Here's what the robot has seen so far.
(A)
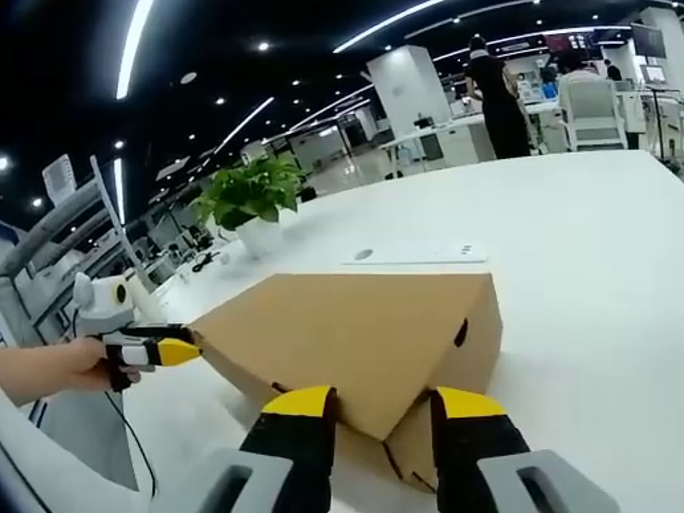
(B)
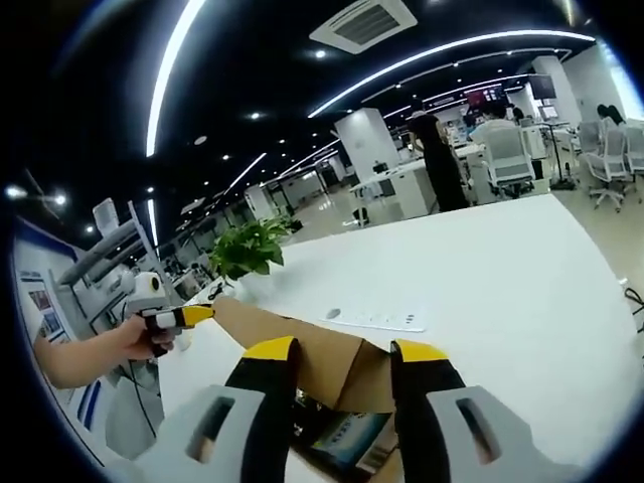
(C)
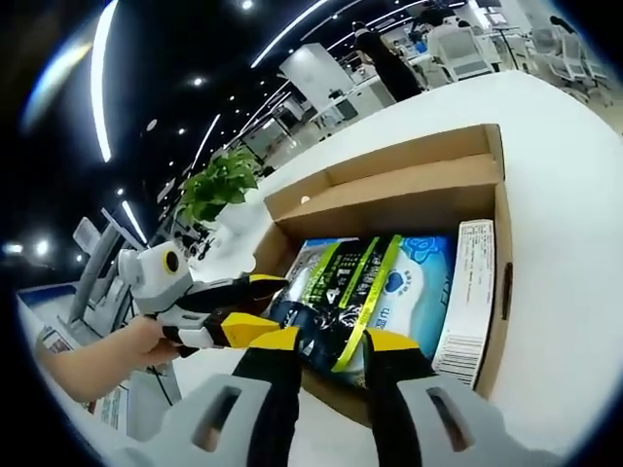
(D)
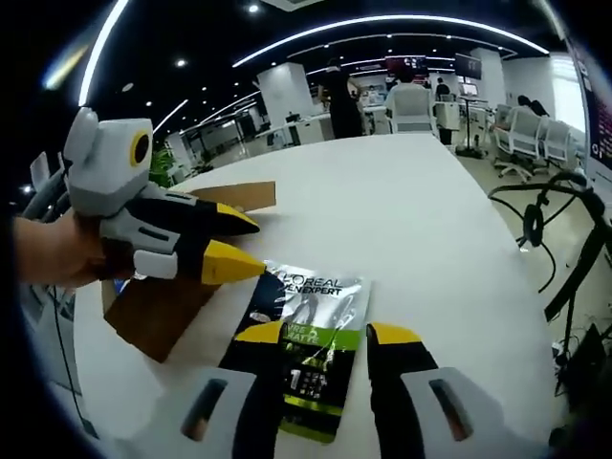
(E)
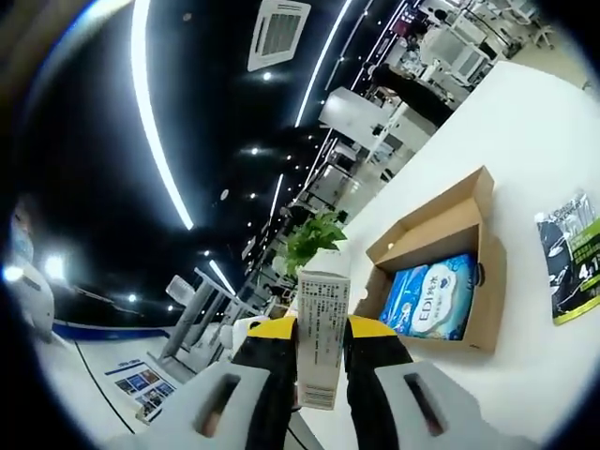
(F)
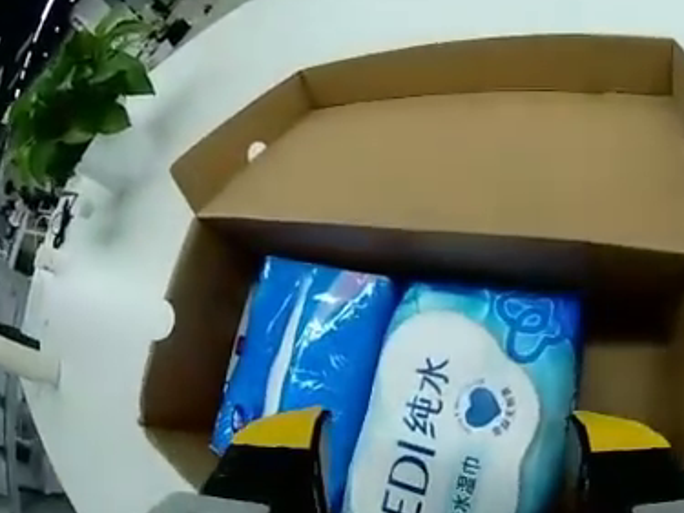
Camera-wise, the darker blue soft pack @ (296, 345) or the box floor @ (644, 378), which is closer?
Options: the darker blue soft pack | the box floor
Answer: the box floor
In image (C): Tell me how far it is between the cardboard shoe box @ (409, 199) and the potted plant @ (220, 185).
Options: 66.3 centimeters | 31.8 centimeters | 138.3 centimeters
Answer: 66.3 centimeters
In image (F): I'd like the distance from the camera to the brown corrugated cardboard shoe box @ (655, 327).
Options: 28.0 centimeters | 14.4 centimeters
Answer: 14.4 centimeters
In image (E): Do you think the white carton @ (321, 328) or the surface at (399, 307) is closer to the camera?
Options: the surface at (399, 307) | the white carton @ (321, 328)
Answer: the white carton @ (321, 328)
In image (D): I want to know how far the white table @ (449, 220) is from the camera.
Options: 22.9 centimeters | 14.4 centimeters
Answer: 22.9 centimeters
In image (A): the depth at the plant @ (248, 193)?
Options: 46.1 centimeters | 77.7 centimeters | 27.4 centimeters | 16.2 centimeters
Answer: 77.7 centimeters
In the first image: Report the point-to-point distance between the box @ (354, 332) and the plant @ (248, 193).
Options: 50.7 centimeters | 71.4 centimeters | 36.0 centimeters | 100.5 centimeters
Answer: 71.4 centimeters
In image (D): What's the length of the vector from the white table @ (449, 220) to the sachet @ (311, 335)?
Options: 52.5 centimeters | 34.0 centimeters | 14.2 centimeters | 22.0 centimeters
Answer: 22.0 centimeters
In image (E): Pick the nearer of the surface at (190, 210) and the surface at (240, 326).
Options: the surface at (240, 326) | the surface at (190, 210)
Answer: the surface at (240, 326)
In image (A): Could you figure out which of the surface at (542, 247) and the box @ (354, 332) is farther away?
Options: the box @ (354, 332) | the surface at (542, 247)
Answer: the surface at (542, 247)
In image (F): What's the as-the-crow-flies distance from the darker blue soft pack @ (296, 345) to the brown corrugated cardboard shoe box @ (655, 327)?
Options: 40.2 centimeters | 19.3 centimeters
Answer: 19.3 centimeters
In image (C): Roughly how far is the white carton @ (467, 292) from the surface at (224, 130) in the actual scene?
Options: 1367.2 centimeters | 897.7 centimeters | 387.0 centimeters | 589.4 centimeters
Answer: 589.4 centimeters
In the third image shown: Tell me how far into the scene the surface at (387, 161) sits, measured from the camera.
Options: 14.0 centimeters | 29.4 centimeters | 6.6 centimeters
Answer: 29.4 centimeters
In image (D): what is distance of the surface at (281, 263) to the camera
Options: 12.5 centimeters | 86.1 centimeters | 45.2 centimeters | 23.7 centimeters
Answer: 23.7 centimeters
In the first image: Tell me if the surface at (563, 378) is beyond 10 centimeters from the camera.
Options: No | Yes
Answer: Yes
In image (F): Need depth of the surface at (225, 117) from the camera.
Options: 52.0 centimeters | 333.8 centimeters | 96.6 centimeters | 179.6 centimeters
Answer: 52.0 centimeters
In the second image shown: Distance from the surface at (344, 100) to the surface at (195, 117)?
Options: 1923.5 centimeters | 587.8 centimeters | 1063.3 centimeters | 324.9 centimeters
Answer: 324.9 centimeters
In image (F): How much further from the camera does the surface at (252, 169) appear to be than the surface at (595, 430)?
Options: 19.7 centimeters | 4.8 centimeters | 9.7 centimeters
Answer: 19.7 centimeters
